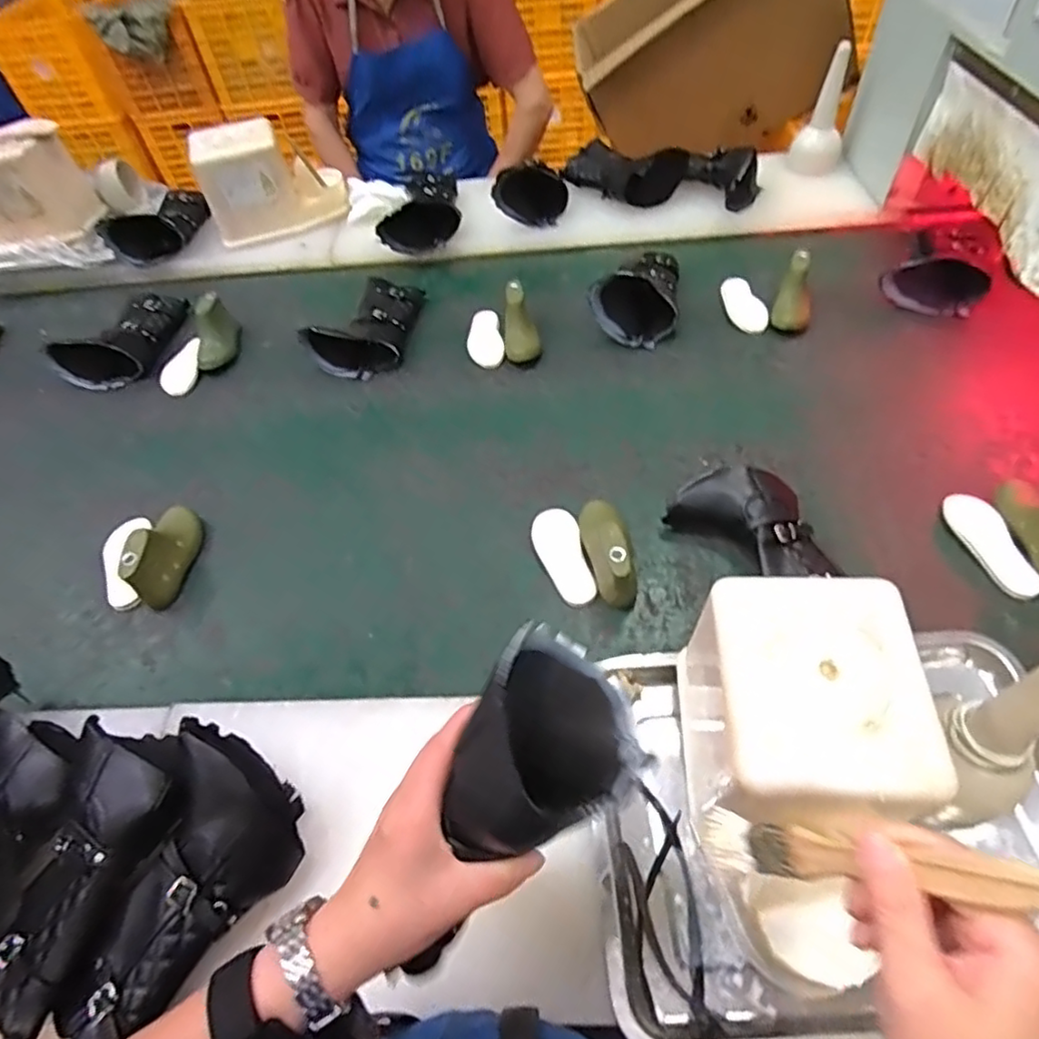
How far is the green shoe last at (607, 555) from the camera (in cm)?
70.8
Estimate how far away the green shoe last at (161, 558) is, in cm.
73.6
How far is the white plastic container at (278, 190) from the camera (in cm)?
113.2
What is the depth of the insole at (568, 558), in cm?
73.6
